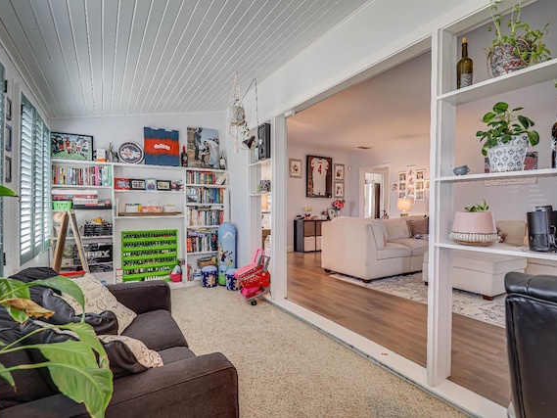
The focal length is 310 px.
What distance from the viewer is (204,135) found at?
187 inches

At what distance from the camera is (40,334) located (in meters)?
1.11

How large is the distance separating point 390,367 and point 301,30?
271 cm

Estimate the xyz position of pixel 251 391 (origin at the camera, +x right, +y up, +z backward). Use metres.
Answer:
(-0.17, -1.12, -1.93)

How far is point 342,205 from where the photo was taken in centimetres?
835

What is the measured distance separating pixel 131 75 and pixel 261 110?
1502mm

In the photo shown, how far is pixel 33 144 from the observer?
3.11 m

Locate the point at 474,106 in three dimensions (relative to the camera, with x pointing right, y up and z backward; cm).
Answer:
(286, 150, -446)

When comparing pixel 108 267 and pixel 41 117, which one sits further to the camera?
pixel 108 267

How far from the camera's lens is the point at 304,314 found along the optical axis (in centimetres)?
317

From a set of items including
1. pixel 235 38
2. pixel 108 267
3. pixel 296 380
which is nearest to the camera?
pixel 296 380

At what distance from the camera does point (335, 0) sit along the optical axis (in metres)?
2.24

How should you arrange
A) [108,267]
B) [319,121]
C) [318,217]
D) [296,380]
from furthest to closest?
[318,217] → [319,121] → [108,267] → [296,380]

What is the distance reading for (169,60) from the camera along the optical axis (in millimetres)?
2805

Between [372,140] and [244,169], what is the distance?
13.0ft

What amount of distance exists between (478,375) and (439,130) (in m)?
1.63

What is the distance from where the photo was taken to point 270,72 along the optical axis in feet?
11.8

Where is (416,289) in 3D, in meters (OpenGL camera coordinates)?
(1.80, -1.05, -4.02)

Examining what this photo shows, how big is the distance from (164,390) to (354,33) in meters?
2.60

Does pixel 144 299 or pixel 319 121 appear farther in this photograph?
pixel 319 121

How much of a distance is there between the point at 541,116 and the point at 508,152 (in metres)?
4.71

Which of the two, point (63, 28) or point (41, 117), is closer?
point (63, 28)

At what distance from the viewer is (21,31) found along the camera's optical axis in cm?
210
